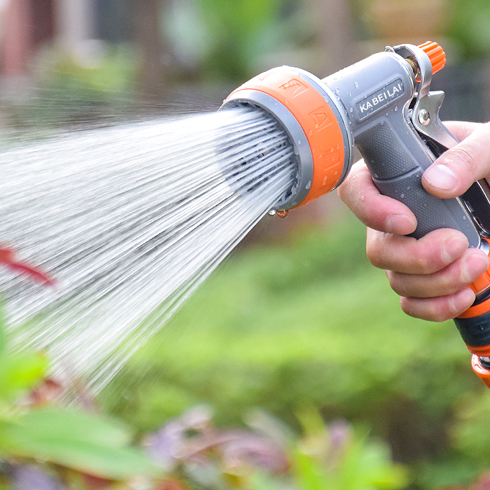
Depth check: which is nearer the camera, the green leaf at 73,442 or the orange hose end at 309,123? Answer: green leaf
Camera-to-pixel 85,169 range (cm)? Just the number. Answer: 51.3
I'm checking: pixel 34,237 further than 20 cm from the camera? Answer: Yes
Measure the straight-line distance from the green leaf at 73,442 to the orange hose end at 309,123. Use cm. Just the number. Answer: 19.7
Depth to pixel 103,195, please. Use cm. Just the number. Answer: 51.2
